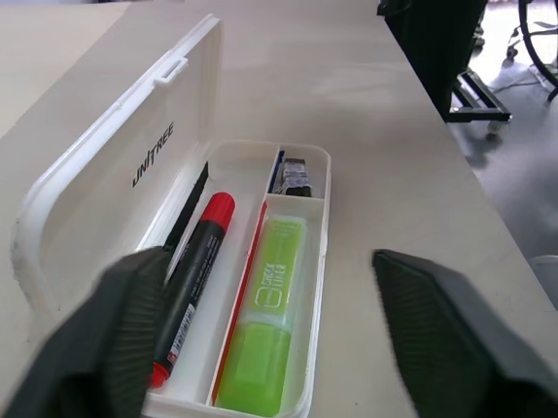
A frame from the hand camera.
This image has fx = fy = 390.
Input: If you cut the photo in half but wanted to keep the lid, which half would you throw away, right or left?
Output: right
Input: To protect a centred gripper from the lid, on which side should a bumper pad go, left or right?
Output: left
